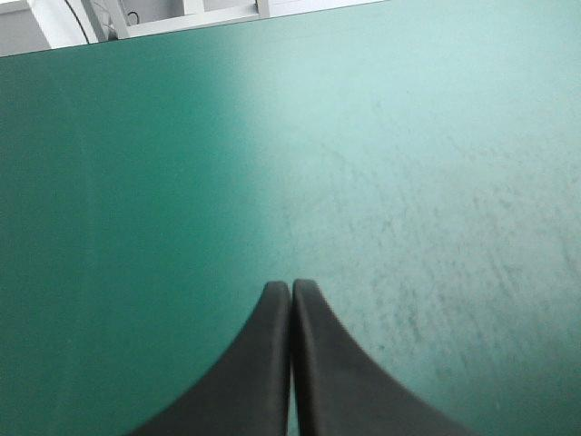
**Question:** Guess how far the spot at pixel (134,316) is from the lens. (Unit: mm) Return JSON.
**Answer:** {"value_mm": 305}

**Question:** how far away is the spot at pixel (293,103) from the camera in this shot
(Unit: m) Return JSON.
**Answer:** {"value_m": 0.445}

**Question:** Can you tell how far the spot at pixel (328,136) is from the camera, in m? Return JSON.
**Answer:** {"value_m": 0.411}

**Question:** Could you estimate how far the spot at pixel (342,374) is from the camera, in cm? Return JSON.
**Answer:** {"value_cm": 7.4}

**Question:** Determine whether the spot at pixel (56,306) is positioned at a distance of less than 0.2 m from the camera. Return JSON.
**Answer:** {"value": false}

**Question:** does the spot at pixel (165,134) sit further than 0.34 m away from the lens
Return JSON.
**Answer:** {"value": true}

